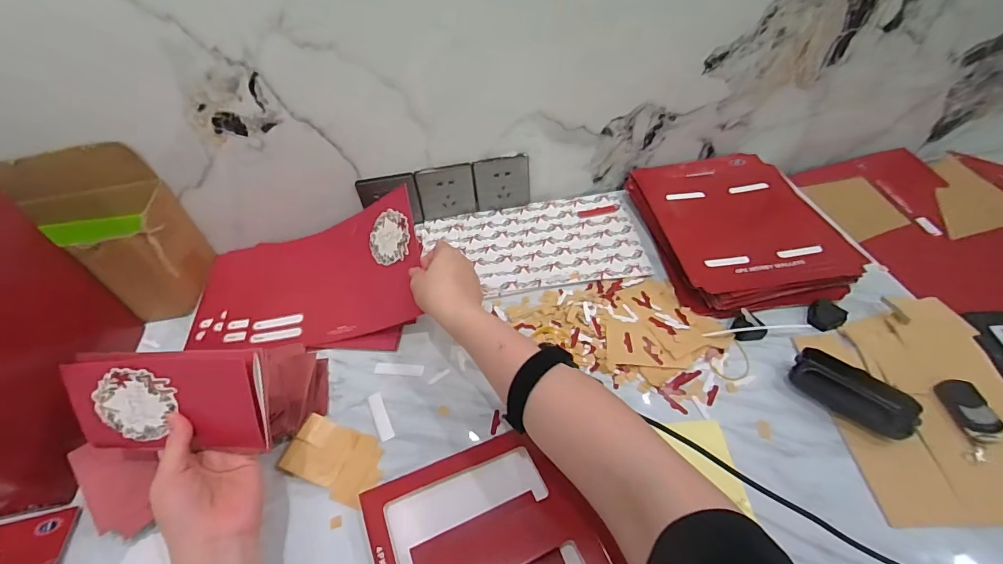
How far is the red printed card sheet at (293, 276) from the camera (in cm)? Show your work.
Endpoints: (185, 341), (420, 251)
Physical span ≈ 33.1 cm
Apparent span = √((420 - 185)² + (341 - 251)²) = 252 px
Focal length ≈ 450 px
Depth = focal length · physical span / apparent span = 450 · 33.1 / 252 = 59.1 cm
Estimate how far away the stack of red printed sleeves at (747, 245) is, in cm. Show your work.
Endpoints: (660, 259), (869, 260)
Physical span ≈ 29.7 cm
Apparent span = √((869 - 660)² + (260 - 259)²) = 209 px
Depth = focal length · physical span / apparent span = 450 · 29.7 / 209 = 63.9 cm
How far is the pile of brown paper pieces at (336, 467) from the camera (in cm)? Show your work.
Endpoints: (295, 435), (378, 483)
Physical span ≈ 10.0 cm
Apparent span = √((378 - 295)² + (483 - 435)²) = 96 px
Depth = focal length · physical span / apparent span = 450 · 10.0 / 96 = 46.9 cm
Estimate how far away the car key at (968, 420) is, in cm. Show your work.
Endpoints: (939, 382), (985, 461)
Physical span ≈ 9.4 cm
Apparent span = √((985 - 939)² + (461 - 382)²) = 91 px
Depth = focal length · physical span / apparent span = 450 · 9.4 / 91 = 46.5 cm
